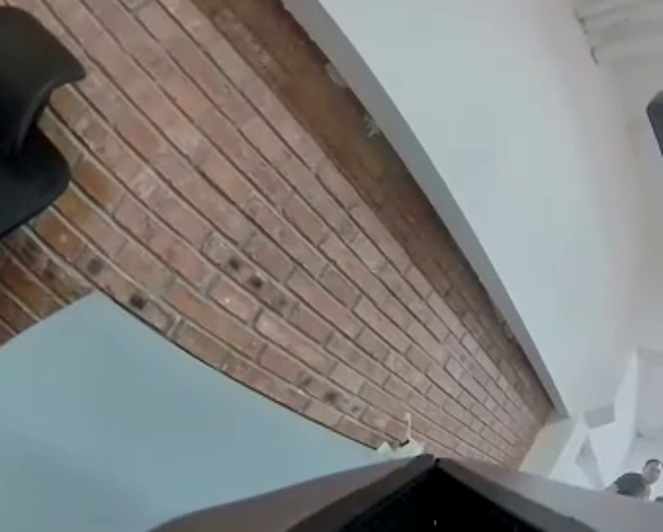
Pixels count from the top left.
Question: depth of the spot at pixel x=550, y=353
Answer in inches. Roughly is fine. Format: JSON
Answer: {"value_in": 39}

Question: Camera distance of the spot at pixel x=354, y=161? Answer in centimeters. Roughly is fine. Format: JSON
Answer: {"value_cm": 75}

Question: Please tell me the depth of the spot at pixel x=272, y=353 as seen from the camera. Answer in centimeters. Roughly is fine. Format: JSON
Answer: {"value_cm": 70}

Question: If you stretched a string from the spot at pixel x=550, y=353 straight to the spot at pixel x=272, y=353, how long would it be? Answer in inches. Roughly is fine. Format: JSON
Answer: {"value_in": 44}

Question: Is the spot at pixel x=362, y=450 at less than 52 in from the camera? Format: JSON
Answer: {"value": true}

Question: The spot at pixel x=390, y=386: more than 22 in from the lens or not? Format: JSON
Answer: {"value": true}

